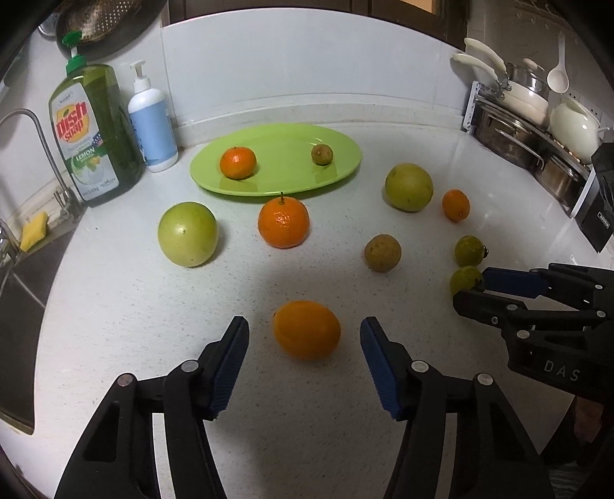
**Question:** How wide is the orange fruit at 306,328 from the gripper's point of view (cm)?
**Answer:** 3.6

